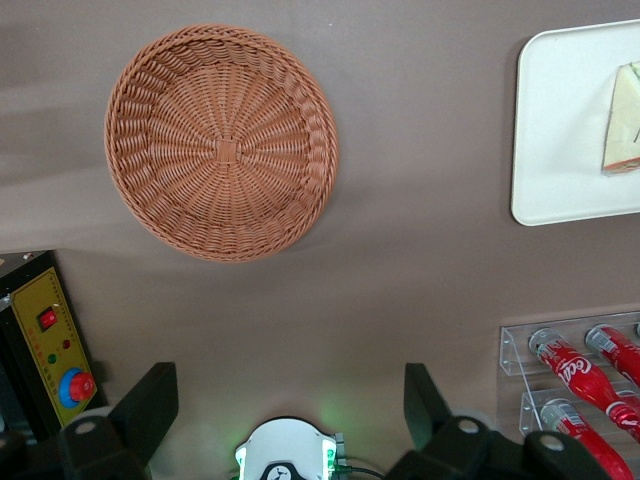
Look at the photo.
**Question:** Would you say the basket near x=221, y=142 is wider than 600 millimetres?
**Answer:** No

